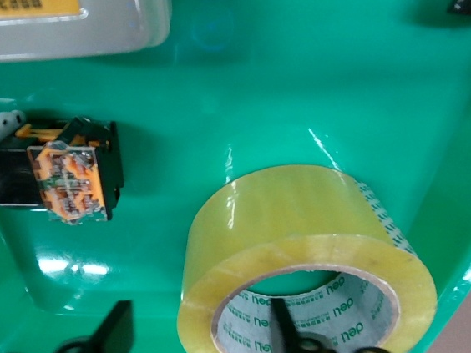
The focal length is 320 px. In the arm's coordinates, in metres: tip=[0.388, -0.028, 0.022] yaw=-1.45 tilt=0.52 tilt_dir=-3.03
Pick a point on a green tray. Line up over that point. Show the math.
Green tray: at (363, 82)
Spot straight below the gripper: (201, 312)
Gap right in the picture ≈ 0.069 m
Gap up in the picture ≈ 0.106 m
Picture right, in the arm's axes = (cos(yaw), sin(yaw)) = (cos(-1.45), sin(-1.45)) = (0.121, -0.993)
Picture up, in the arm's axes = (-sin(yaw), cos(yaw)) = (0.993, 0.121)
Move = gap right * picture right + gap up * picture up = 0.069 * (0.121, -0.993) + 0.106 * (0.993, 0.121) = (0.114, -0.056) m
Target = tip + move = (0.388, -0.028) + (0.114, -0.056) = (0.502, -0.084) m
Distance to move = sqrt(0.114^2 + (-0.056)^2) = 0.127 m
Lined up before moving (within 0.02 m)? 0.127 >= 0.02, so no
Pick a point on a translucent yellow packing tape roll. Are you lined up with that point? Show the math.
Translucent yellow packing tape roll: at (283, 219)
Spot straight below the gripper: (201, 312)
Gap right in the picture ≈ 0.035 m
Gap up in the picture ≈ 0.065 m
Picture right, in the arm's axes = (cos(yaw), sin(yaw)) = (cos(-1.45), sin(-1.45)) = (0.121, -0.993)
Picture up, in the arm's axes = (-sin(yaw), cos(yaw)) = (0.993, 0.121)
Move = gap right * picture right + gap up * picture up = 0.035 * (0.121, -0.993) + 0.065 * (0.993, 0.121) = (0.069, -0.027) m
Target = tip + move = (0.388, -0.028) + (0.069, -0.027) = (0.457, -0.055) m
Distance to move = sqrt(0.069^2 + (-0.027)^2) = 0.074 m
Lined up (within 0.02 m)? 0.074 >= 0.02, so no
